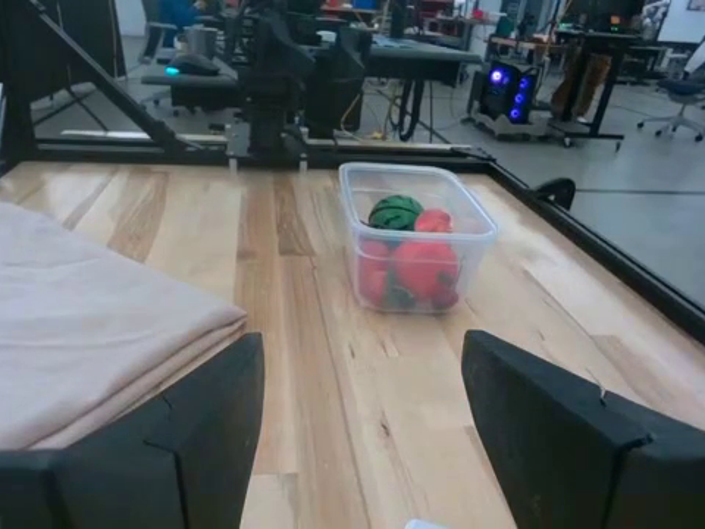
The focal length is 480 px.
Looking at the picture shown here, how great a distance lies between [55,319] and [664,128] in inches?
234.82

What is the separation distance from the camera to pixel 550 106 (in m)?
4.737

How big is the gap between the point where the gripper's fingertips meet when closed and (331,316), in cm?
30.2

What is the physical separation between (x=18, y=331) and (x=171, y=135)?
1.428 feet

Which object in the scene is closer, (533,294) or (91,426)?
(91,426)

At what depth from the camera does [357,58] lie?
56.4cm

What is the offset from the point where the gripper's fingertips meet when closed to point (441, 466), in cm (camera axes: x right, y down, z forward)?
(5.0, 10.1, 17.8)

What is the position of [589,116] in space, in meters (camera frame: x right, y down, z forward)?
(2.303, -1.441, 4.812)

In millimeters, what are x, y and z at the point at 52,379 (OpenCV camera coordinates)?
(-192, 74, 290)

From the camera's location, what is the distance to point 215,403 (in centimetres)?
7.0

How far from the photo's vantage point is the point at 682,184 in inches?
149.77

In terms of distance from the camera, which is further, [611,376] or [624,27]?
[624,27]

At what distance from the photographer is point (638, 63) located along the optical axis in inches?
205.31

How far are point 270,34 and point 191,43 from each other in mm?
893

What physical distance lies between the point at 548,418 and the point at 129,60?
566.1 cm

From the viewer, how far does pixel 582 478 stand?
0.068 metres

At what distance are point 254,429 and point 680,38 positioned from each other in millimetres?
5962

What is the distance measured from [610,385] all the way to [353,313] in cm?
20.5

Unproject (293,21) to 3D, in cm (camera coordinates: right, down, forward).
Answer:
(-7.0, -28.3, 55.0)

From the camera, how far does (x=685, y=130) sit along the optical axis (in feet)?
17.955

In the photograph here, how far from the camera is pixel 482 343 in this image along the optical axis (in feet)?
0.325

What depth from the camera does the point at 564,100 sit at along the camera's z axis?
463.1cm

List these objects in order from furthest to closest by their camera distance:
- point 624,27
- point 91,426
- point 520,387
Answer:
1. point 624,27
2. point 91,426
3. point 520,387

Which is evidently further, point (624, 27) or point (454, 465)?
point (624, 27)

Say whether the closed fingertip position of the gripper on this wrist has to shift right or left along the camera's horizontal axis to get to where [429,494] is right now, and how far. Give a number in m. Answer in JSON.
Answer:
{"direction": "right", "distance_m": 0.040}

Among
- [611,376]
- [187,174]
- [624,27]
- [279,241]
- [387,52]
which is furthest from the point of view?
[624,27]

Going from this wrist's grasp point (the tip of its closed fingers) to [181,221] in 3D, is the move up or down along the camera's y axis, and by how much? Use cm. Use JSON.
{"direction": "up", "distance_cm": 6.9}
